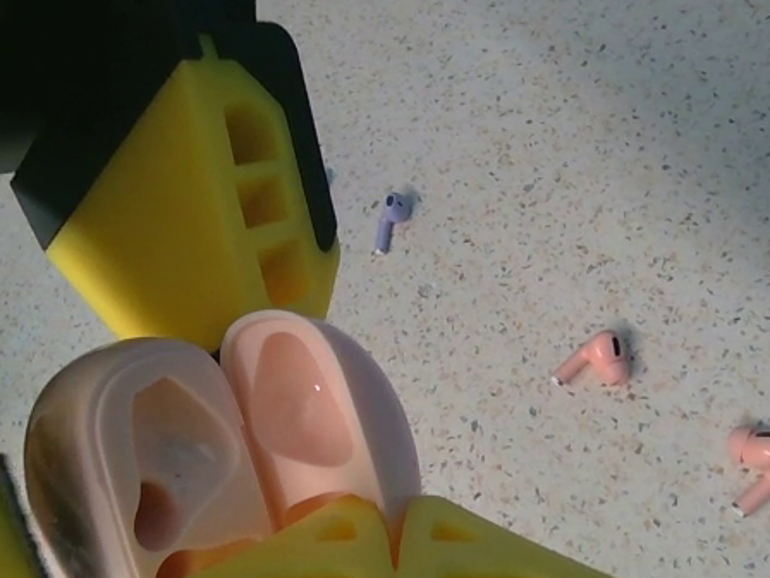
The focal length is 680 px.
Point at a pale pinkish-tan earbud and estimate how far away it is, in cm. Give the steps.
Position in the image: (765, 449)
Edges: (763, 429), (763, 503)
Size in pixels = 503 - 429 = 74 px
True size: about 2.6 cm
Distance from the camera = focal length * true size / size in pixels = 680 * 2.6 / 74 = 23.9 cm
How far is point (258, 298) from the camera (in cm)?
10.4
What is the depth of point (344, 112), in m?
0.41
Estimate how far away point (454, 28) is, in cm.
39.4
